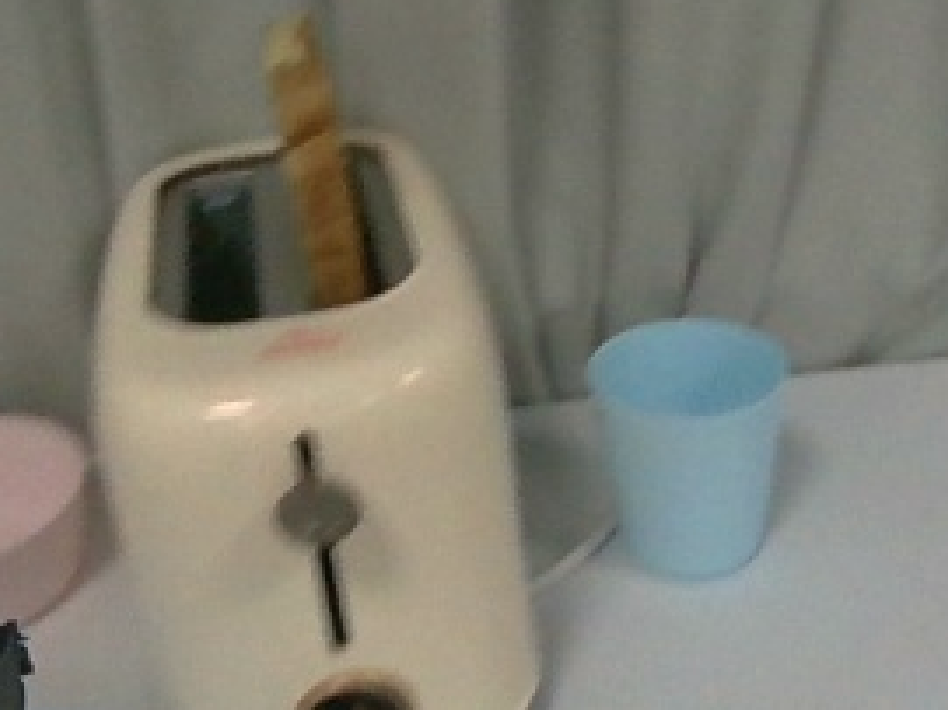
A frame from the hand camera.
longest dimension the light blue cup @ x=704, y=505
Answer in a sentence.

Taking its longest dimension, the light blue cup @ x=704, y=505 measures about 10.3 cm.

how wide the light blue cup @ x=704, y=505 is? Answer in a sentence.

Width-wise, the light blue cup @ x=704, y=505 comes in at 6.4 cm.

